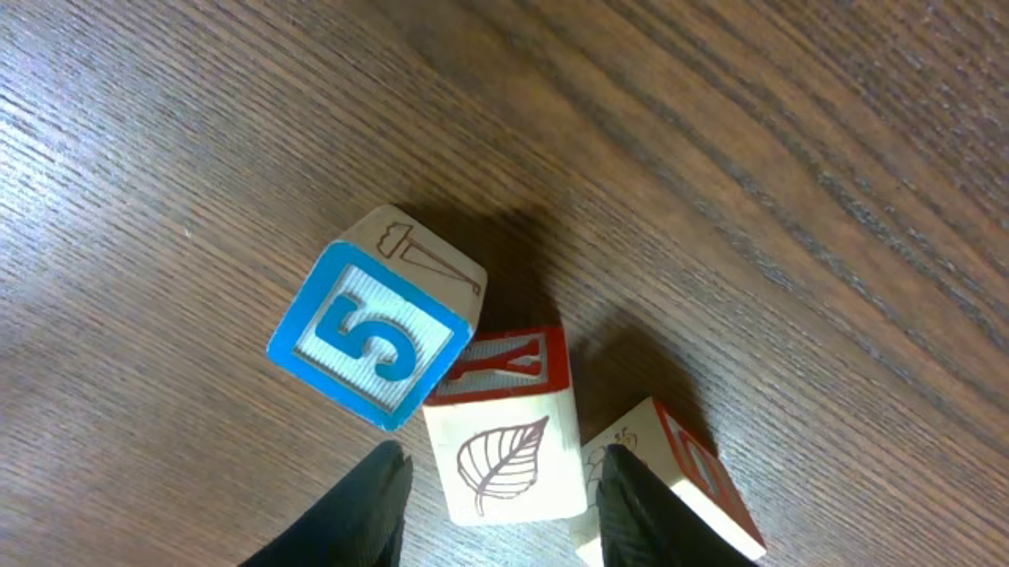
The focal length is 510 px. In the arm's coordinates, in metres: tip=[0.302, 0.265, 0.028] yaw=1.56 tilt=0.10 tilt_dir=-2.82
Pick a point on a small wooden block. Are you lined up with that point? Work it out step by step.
Small wooden block: pixel (498, 408)
Spot straight below the gripper: (500, 446)
Error right in the picture: about 0.000 m
Error up in the picture: about 0.008 m
Picture right, in the arm's axes = (cos(yaw), sin(yaw)) = (cos(1.56), sin(1.56)) = (0.011, 1.000)
Picture up, in the arm's axes = (-sin(yaw), cos(yaw)) = (-1.000, 0.011)
Move = error right * picture right + error up * picture up = 0.000 * (0.011, 1.000) + 0.008 * (-1.000, 0.011) = (-0.008, 0.000) m
New position = tip + move = (0.302, 0.265) + (-0.008, 0.000) = (0.294, 0.265) m
Distance to move = sqrt((-0.008)^2 + 0.000^2) = 0.008 m
Lined up (within 0.02 m)? 0.008 < 0.02, so yes
